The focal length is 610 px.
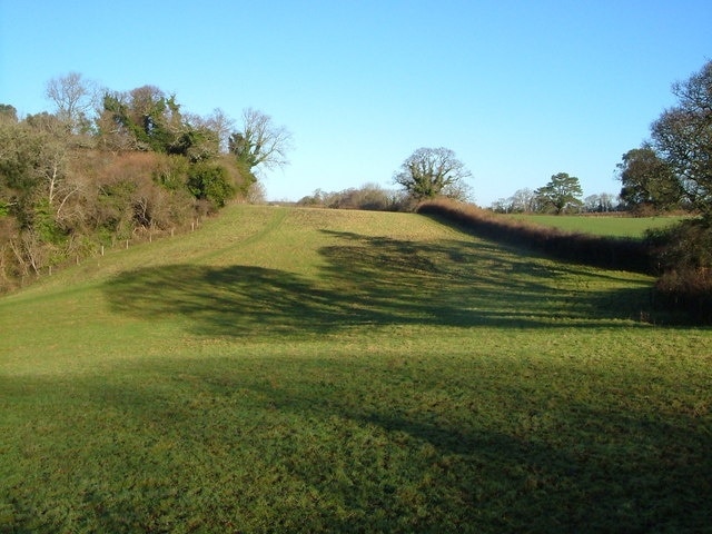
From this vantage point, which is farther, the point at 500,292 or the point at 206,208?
the point at 206,208

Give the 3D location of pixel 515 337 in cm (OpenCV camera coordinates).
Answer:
(485, 215, 1853)

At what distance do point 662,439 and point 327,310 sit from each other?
21.0 m

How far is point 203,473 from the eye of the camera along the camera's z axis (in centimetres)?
788

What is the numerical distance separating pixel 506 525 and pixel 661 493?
6.09 ft

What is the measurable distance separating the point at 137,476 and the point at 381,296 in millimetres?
24077

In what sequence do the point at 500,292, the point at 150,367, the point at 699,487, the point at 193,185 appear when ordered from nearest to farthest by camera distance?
the point at 699,487 → the point at 150,367 → the point at 500,292 → the point at 193,185

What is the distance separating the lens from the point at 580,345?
16.1 meters

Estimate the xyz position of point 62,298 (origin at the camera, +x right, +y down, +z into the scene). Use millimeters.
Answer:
(-16485, 1783, 34281)

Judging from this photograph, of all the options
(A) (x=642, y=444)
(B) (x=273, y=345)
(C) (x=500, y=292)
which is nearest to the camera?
(A) (x=642, y=444)

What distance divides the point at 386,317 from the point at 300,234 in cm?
2969

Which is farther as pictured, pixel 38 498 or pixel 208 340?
pixel 208 340

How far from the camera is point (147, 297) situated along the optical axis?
33688 millimetres

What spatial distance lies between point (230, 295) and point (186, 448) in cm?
2534

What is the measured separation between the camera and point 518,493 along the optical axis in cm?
670

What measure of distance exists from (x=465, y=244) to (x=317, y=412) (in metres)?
38.2

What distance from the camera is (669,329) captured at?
1842 centimetres

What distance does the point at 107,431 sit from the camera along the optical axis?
10.3 m

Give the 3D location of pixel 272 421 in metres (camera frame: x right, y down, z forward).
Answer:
(-1.40, 2.57, 10.16)

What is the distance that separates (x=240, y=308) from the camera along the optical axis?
30266mm

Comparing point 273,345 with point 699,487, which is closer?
point 699,487

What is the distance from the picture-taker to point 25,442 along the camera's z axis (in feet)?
32.7

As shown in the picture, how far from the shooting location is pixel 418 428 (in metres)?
9.21
